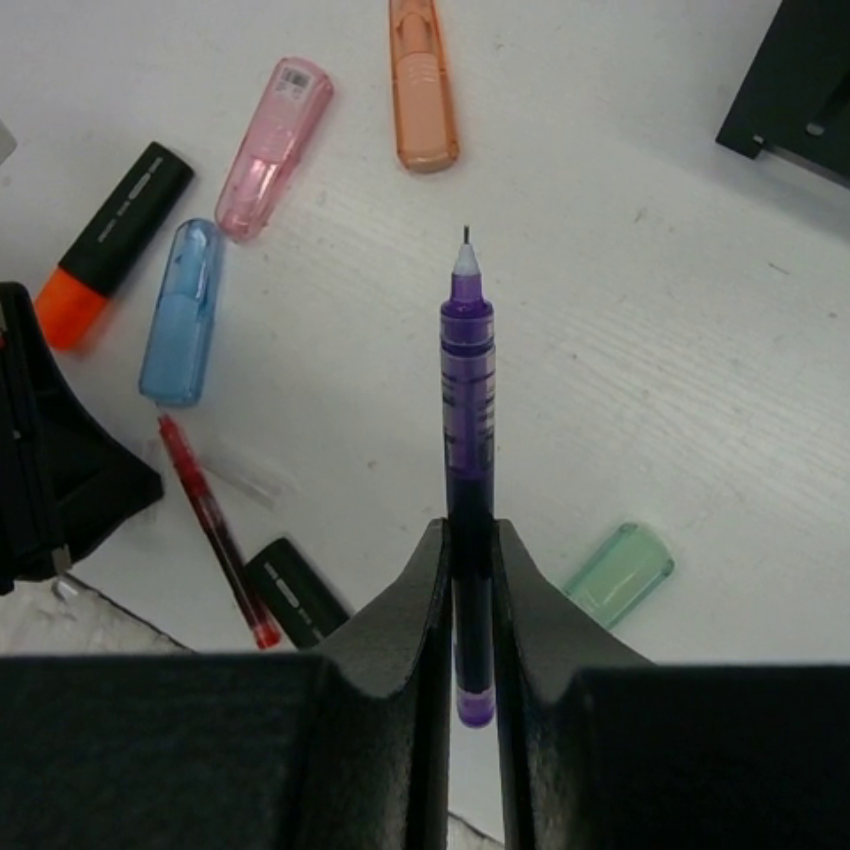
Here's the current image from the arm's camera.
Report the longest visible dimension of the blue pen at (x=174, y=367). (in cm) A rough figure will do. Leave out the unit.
9
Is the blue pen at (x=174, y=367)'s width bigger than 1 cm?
Yep.
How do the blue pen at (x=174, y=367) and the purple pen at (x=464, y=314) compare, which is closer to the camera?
purple pen
